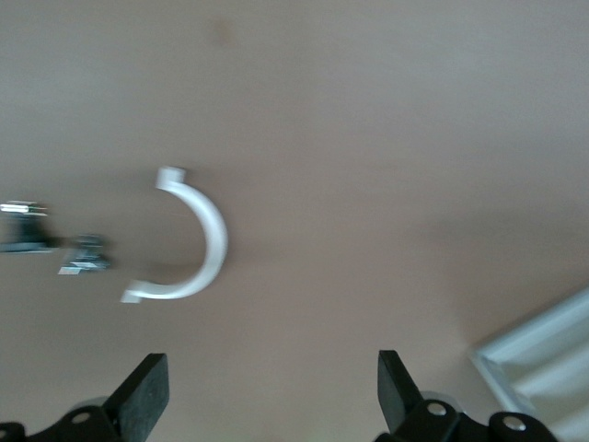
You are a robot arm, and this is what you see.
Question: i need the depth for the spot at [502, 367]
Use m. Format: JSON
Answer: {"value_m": 0.53}

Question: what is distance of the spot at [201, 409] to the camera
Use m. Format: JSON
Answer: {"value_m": 0.56}

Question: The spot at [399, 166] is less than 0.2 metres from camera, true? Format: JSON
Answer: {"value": false}

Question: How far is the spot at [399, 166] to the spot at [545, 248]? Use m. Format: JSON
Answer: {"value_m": 0.25}

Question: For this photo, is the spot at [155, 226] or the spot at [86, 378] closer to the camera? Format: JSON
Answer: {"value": "spot at [155, 226]"}

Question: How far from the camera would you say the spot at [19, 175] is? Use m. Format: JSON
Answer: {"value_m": 0.43}

